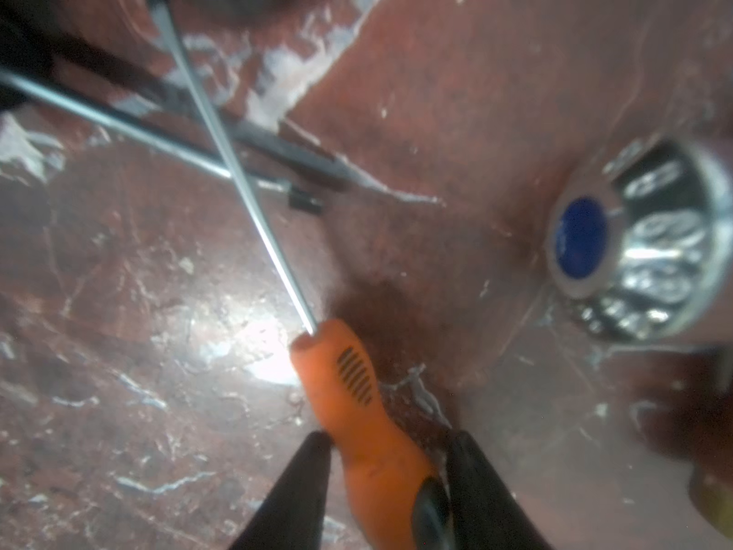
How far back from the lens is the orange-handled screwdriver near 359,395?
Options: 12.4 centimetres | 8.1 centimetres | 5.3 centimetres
8.1 centimetres
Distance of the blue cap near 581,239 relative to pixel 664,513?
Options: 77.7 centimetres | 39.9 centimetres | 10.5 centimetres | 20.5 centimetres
10.5 centimetres
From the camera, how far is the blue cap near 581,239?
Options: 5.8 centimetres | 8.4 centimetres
5.8 centimetres
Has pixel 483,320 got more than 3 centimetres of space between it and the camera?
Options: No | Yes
Yes
